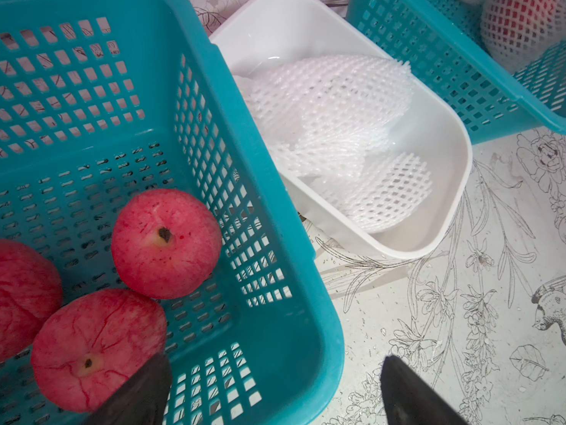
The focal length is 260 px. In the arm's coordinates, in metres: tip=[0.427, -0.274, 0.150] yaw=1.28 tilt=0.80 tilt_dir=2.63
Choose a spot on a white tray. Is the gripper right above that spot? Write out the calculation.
White tray: at (275, 31)
Spot straight below the gripper: (249, 341)
Gap right in the image ≈ 0.018 m
Gap up in the image ≈ 0.275 m
Image right, in the arm's axes = (cos(yaw), sin(yaw)) = (cos(1.28), sin(1.28)) = (0.287, 0.958)
Image up, in the arm's axes = (-sin(yaw), cos(yaw)) = (-0.958, 0.287)
Move = gap right × image right + gap up × image up = 0.018 × (0.287, 0.958) + 0.275 × (-0.958, 0.287) = (-0.258, 0.096) m
Goal = tip + move = (0.427, -0.274) + (-0.258, 0.096) = (0.169, -0.178) m
Length of the move = √((-0.258)² + 0.096²) = 0.275 m
Lined up (within 0.02 m)? 0.275 ≥ 0.02, so no
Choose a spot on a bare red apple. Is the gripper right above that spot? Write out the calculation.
Bare red apple: at (102, 336)
Spot straight below the gripper: (249, 341)
Gap right in the image ≈ -0.086 m
Gap up in the image ≈ 0.008 m
Image right, in the arm's axes = (cos(yaw), sin(yaw)) = (cos(1.28), sin(1.28)) = (0.287, 0.958)
Image up, in the arm's axes = (-sin(yaw), cos(yaw)) = (-0.958, 0.287)
Move = gap right × image right + gap up × image up = -0.086 × (0.287, 0.958) + 0.008 × (-0.958, 0.287) = (-0.032, -0.080) m
Goal = tip + move = (0.427, -0.274) + (-0.032, -0.080) = (0.395, -0.354) m
Length of the move = √((-0.032)² + (-0.080)²) = 0.086 m
Lined up (within 0.02 m)? 0.086 ≥ 0.02, so no
